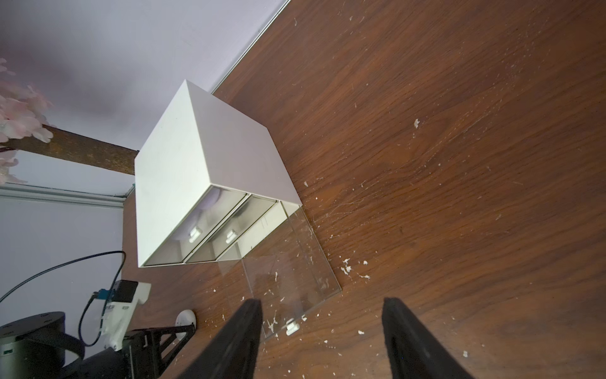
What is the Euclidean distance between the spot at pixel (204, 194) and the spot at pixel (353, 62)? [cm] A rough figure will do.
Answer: 28
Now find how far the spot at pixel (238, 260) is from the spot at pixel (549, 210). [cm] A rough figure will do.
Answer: 40
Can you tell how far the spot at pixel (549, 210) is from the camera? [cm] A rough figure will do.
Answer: 18
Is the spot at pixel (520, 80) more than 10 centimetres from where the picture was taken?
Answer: yes
